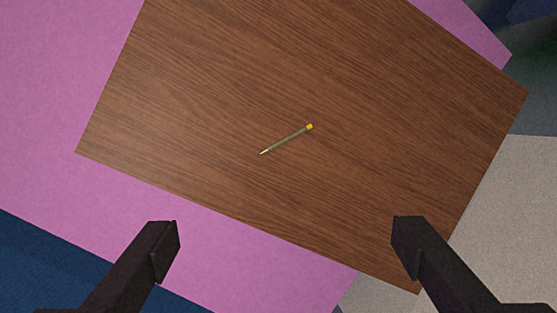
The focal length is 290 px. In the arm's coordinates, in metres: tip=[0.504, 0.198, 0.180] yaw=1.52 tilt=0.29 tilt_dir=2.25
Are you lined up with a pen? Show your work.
Pen: pixel (286, 138)
Going straight down, the gripper lands at: (241, 156)
Error right in the image ≈ 0.067 m
Error up in the image ≈ 0.023 m
Image right, in the arm's axes = (cos(yaw), sin(yaw)) = (cos(1.52), sin(1.52)) = (0.051, 0.999)
Image up, in the arm's axes = (-sin(yaw), cos(yaw)) = (-0.999, 0.051)
Move = error right * image right + error up * image up = 0.067 * (0.051, 0.999) + 0.023 * (-0.999, 0.051) = (-0.020, 0.068) m
Goal = tip + move = (0.504, 0.198) + (-0.020, 0.068) = (0.484, 0.266) m
Distance to move = sqrt((-0.020)^2 + 0.068^2) = 0.071 m
Lined up (within 0.02 m)? 0.071 >= 0.02, so no
